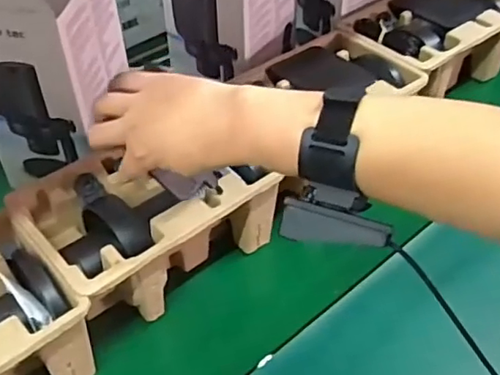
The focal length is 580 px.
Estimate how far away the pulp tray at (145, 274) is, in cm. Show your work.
Endpoints: (5, 205), (272, 230)
True size ≈ 26.0 cm
Size in the image = √((272 - 5)² + (230 - 205)²) = 268 px
Depth = focal length · true size / size in the image = 580 · 26.0 / 268 = 56.3 cm
